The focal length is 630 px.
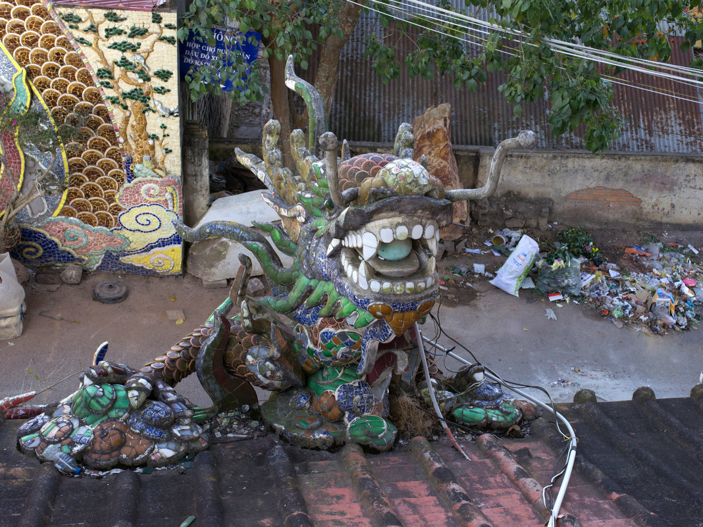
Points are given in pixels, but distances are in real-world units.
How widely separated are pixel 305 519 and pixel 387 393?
116 cm

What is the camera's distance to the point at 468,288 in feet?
31.8

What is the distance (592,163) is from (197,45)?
6.94 metres

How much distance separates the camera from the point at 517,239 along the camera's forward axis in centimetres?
1076

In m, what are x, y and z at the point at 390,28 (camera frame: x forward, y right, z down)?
(11.28, 0.70, -4.21)

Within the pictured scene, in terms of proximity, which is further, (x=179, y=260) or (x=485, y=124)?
(x=485, y=124)

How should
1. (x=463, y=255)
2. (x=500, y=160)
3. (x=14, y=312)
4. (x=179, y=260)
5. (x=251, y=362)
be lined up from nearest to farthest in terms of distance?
(x=500, y=160) → (x=251, y=362) → (x=14, y=312) → (x=179, y=260) → (x=463, y=255)

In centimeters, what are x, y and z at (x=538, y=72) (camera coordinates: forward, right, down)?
(707, 210, -215)

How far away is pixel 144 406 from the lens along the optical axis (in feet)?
10.7

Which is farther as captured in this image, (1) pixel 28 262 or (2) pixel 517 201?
(2) pixel 517 201

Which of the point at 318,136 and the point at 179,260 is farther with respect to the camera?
the point at 179,260

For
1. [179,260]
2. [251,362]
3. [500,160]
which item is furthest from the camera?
[179,260]

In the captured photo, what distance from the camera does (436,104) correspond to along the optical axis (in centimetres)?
1150

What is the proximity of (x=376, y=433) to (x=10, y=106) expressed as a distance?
22.2ft

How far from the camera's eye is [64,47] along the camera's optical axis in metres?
7.64

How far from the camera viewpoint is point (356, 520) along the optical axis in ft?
8.69

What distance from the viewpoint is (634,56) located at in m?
7.40

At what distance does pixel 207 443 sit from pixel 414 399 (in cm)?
125

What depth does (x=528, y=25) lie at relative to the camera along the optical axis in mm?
7103

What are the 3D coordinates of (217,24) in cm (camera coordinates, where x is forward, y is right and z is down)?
(808, -173, -309)

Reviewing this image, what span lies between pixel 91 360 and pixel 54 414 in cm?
432

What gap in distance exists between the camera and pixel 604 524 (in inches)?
106

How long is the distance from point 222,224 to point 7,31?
5.57 m
